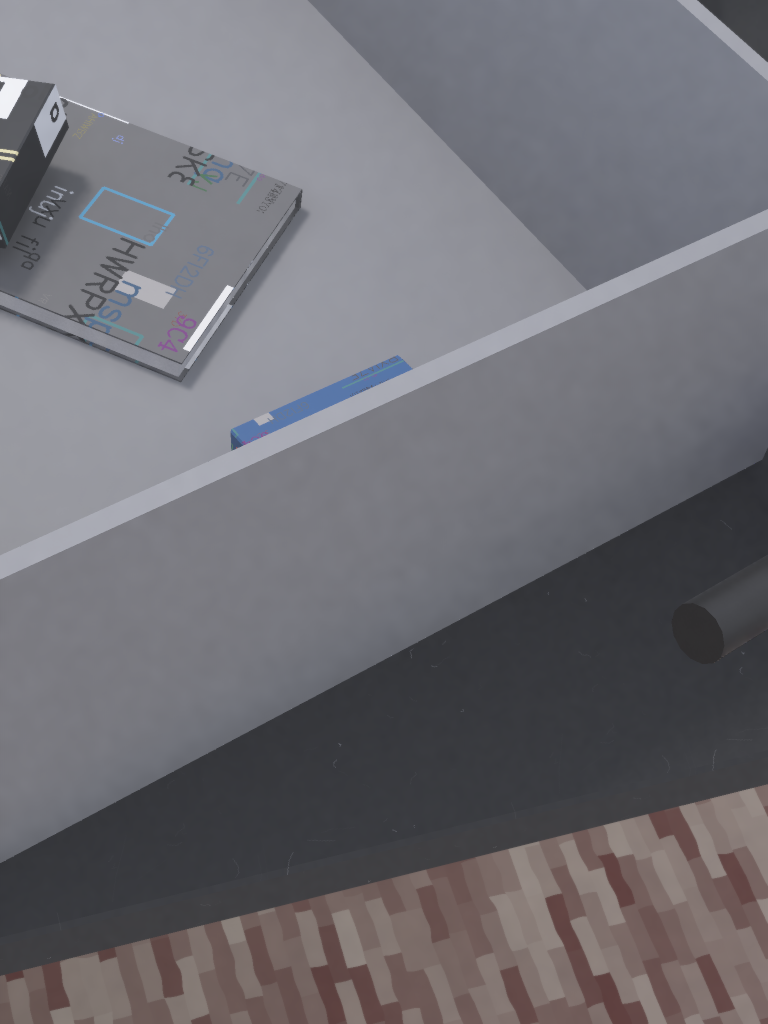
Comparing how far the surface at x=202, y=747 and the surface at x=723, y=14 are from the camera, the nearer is the surface at x=202, y=747.
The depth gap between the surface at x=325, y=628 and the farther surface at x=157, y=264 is 14.6 cm.
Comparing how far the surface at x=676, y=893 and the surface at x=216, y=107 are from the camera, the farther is the surface at x=676, y=893.
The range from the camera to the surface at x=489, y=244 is 85.7 cm.
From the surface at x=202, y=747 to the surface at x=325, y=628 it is 6.6 cm.
